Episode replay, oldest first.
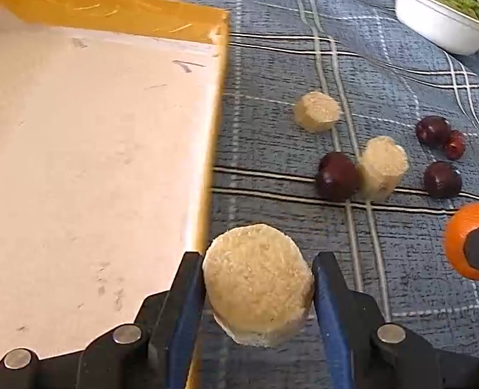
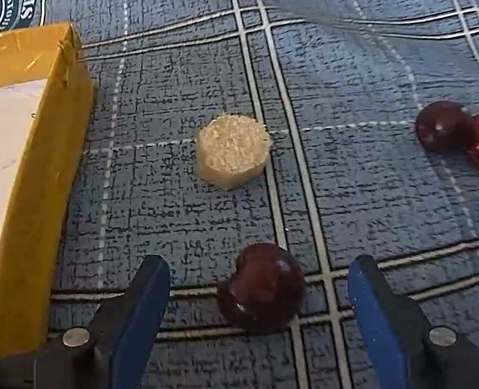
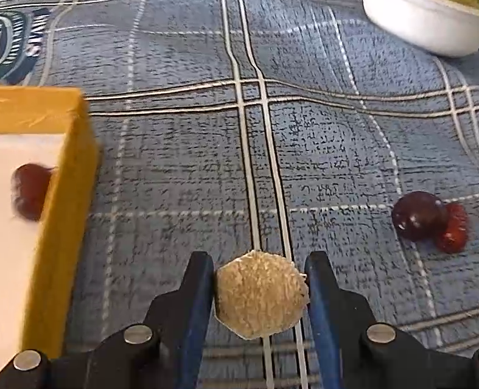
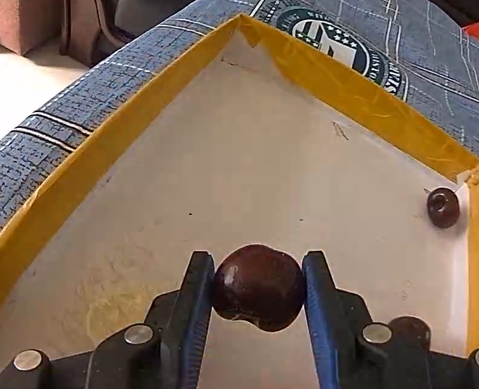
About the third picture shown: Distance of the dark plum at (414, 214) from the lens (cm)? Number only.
17.3
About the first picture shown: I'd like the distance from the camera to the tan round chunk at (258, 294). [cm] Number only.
11.0
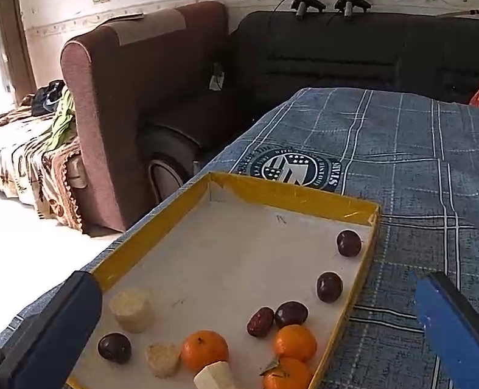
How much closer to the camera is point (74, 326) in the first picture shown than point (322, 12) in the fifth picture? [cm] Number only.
149.0
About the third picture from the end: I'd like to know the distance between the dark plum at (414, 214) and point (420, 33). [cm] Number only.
15.5
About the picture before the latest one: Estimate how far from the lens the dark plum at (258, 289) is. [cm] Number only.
10.9
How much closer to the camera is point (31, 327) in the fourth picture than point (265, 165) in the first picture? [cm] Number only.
10.2
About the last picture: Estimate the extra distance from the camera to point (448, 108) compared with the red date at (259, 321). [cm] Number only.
37.6
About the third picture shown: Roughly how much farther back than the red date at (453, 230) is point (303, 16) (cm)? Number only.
9.4
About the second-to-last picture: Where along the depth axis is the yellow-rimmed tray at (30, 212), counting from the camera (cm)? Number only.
12.5
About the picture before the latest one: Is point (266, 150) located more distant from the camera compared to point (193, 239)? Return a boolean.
True
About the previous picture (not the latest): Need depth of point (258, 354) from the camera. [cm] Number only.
16.5
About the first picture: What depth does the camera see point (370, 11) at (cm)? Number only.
35.9
